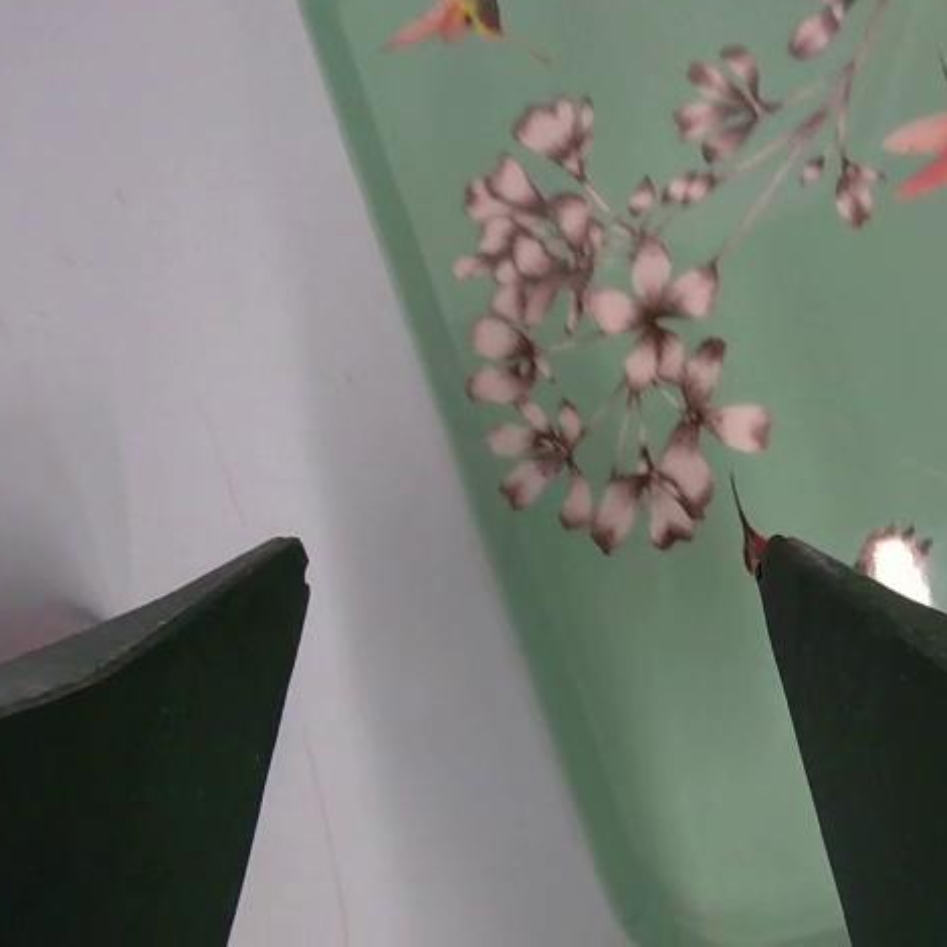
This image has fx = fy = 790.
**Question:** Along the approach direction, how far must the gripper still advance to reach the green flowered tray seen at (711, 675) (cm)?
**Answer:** The green flowered tray seen at (711, 675) lies ahead of the gripper tips, along the gripper axis, by 3.4 cm.

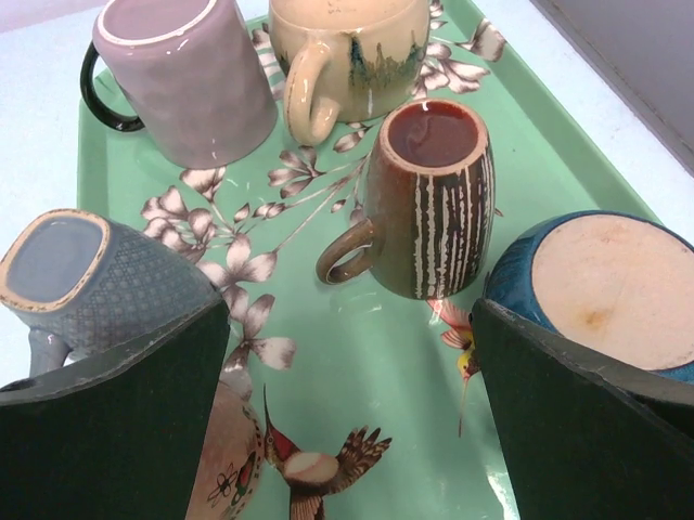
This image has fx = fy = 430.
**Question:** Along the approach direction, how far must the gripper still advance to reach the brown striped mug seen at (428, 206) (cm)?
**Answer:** The brown striped mug seen at (428, 206) lies ahead of the gripper tips, along the gripper axis, by 3.8 cm.

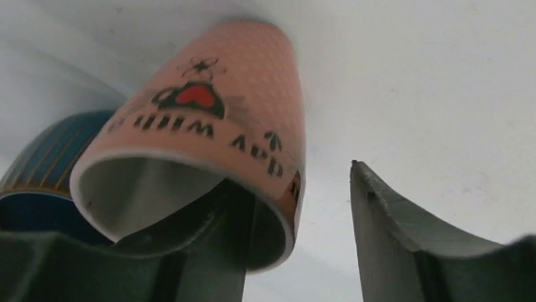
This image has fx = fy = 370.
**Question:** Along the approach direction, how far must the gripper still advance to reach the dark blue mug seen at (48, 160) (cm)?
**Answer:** The dark blue mug seen at (48, 160) lies ahead of the gripper tips, along the gripper axis, by 1.2 cm.

